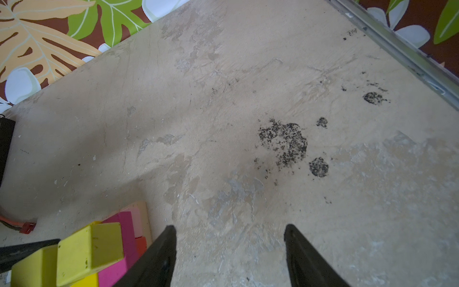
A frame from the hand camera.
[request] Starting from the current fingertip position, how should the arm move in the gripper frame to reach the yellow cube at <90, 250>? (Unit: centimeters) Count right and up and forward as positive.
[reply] -10.1, -3.2, +1.2
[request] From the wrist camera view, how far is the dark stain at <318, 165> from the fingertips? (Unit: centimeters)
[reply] 12.3
